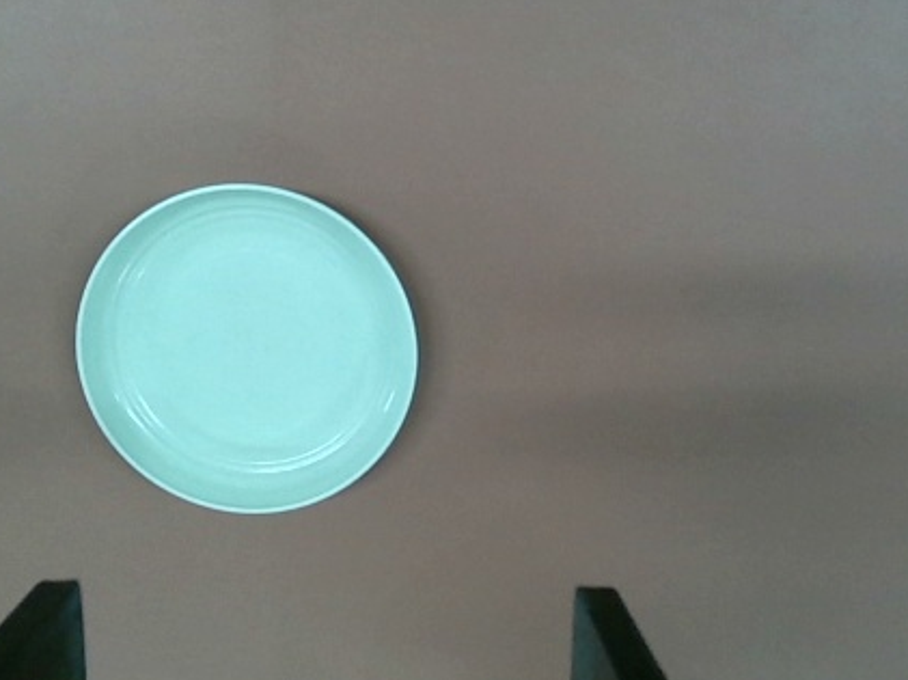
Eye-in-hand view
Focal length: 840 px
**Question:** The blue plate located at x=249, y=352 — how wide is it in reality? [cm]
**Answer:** It's about 19.8 cm across.

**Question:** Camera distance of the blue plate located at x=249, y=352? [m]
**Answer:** 0.504 m, roughly.

